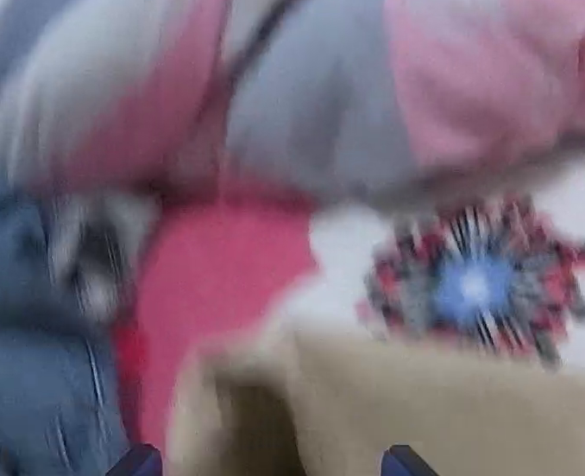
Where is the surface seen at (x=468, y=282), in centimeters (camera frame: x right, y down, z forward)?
(9.4, 2.2, 34.2)

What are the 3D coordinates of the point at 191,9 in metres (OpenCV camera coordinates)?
(-0.062, -0.144, 0.388)

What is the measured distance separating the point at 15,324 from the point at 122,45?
184 millimetres

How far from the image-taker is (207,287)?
16.38 inches

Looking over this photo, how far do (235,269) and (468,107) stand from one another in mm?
176

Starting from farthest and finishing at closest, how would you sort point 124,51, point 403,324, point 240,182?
point 240,182 → point 124,51 → point 403,324

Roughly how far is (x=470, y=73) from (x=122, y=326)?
0.26 metres

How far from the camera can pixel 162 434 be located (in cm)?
34.3

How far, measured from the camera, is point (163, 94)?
41.7cm

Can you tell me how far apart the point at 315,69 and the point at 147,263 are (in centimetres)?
18.2

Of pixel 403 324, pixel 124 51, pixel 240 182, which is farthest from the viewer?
pixel 240 182

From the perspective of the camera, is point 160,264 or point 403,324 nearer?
point 403,324

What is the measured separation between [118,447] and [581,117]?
0.33m

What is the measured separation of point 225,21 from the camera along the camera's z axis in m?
0.40

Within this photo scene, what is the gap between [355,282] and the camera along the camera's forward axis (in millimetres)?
372

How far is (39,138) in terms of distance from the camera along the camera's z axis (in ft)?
1.36

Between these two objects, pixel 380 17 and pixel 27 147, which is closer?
pixel 380 17

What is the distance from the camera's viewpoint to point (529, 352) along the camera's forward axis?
29.7 cm

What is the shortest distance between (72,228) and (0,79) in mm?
122

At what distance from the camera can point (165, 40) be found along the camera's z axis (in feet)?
1.29

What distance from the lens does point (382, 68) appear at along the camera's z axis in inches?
14.10

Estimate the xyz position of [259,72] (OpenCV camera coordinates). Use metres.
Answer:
(-0.020, -0.106, 0.407)

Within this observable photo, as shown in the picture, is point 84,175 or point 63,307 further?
point 84,175
